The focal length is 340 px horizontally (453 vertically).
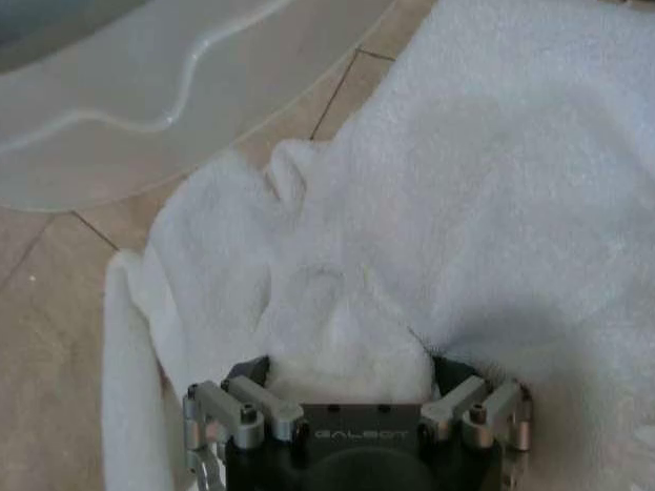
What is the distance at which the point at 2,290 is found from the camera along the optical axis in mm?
315

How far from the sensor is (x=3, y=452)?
0.827 feet

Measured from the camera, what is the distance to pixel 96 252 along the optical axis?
0.31 m

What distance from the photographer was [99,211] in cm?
32.1

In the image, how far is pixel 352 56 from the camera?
0.33 metres

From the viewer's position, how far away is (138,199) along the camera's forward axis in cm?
31.8

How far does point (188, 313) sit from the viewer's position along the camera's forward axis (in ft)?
0.86

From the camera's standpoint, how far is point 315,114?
315 mm
